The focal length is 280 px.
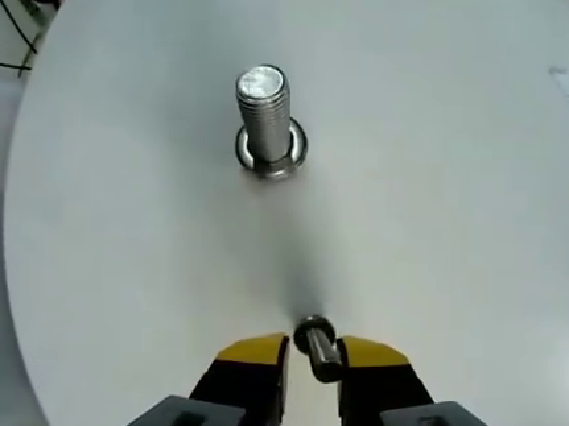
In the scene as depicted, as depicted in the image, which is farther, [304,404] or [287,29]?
[287,29]

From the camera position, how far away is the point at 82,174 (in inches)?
6.10

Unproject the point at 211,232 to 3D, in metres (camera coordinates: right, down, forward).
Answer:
(-0.038, 0.010, 0.144)

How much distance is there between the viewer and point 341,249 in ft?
0.461

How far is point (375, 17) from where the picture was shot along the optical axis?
17.8 centimetres

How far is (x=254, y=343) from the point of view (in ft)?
0.305

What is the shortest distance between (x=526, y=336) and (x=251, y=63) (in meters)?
0.265

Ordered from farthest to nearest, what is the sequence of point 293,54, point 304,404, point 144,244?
point 293,54 → point 144,244 → point 304,404

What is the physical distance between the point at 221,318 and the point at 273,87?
0.363 feet

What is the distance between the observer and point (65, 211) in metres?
0.150

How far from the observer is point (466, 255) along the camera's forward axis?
13.7cm

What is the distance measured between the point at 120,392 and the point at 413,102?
263 mm

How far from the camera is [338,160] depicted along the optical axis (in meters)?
0.151

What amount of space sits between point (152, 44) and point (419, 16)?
0.226 m

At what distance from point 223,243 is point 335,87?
0.377ft

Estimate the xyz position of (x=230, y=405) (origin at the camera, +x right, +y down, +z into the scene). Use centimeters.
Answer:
(-1.5, 5.2, 6.2)

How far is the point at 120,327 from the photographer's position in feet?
0.438

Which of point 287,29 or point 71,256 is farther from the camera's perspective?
point 287,29

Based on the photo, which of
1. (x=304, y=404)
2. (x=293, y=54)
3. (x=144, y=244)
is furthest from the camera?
(x=293, y=54)

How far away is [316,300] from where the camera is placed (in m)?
0.135

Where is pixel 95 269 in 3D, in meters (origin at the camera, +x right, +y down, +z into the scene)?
(-0.116, 0.034, 0.141)

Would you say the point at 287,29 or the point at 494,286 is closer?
the point at 494,286

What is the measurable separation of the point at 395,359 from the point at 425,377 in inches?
2.85
